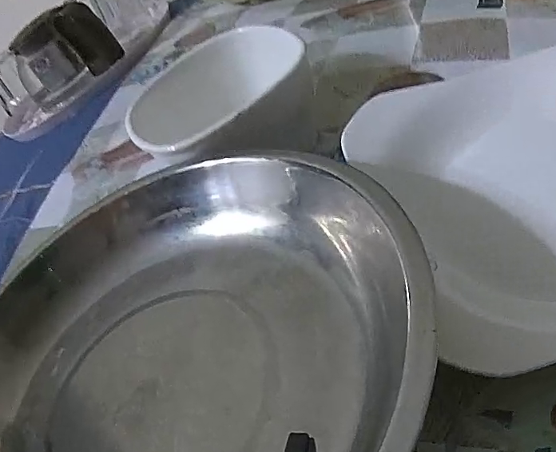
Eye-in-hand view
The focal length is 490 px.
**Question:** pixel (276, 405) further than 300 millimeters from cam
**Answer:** no

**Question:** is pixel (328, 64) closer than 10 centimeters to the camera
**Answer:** no

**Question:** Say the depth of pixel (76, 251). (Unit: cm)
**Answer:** It's roughly 24.4 centimeters from the lens.

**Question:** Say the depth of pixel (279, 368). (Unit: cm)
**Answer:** 17.2 centimeters, roughly.

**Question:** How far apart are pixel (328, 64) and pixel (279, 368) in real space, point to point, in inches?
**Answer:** My estimate is 10.0 inches.

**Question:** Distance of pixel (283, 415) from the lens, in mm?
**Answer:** Depth: 158 millimeters.

